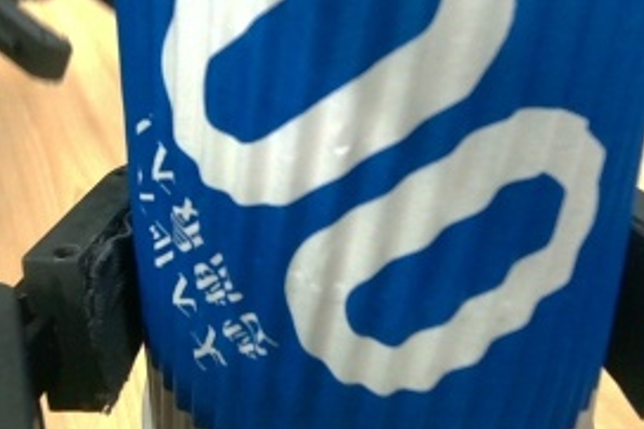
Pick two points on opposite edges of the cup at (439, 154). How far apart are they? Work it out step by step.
Actual span ~ 5.7 cm
Endpoints: (129, 154), (640, 154)
Span in pixels = 640 - 129 = 511 px
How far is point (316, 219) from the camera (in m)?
0.051
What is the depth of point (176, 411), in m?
0.069
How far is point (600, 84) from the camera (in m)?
0.049
